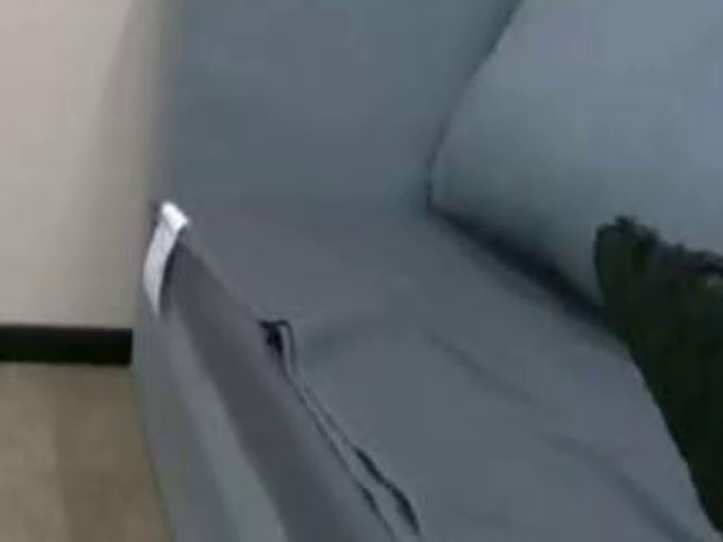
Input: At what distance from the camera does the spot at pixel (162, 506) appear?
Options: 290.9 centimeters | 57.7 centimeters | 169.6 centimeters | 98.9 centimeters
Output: 98.9 centimeters
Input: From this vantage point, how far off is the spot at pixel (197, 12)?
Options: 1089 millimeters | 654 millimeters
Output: 1089 millimeters
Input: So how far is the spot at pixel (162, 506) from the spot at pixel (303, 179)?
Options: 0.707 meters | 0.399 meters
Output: 0.399 meters
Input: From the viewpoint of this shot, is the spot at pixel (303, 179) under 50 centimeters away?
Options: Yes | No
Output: No
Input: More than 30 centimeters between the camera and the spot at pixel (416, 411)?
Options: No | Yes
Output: Yes
